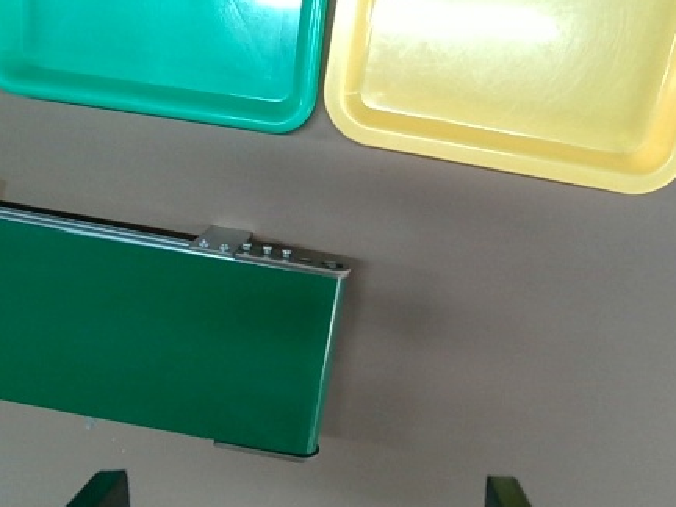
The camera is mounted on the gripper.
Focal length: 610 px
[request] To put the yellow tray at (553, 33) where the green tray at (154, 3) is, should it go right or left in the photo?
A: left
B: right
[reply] A
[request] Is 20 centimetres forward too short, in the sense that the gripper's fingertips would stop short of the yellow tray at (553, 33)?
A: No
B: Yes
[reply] B
